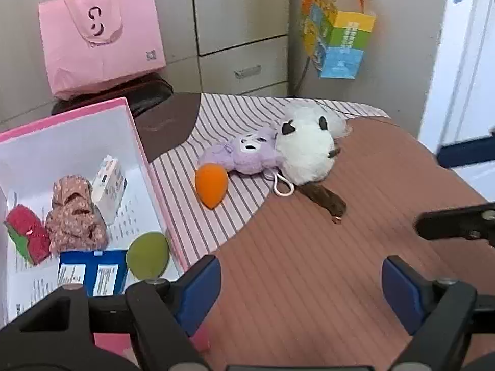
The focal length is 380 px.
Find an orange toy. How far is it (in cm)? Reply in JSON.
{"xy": [212, 186], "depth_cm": 42.9}
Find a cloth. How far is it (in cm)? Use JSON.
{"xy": [242, 250], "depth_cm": 39.5}
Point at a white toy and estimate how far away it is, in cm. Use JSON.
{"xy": [306, 150], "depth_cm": 44.7}
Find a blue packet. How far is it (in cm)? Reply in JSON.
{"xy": [92, 280], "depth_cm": 32.3}
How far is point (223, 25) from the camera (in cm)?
114.5
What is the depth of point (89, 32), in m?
0.811
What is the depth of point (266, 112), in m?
0.635
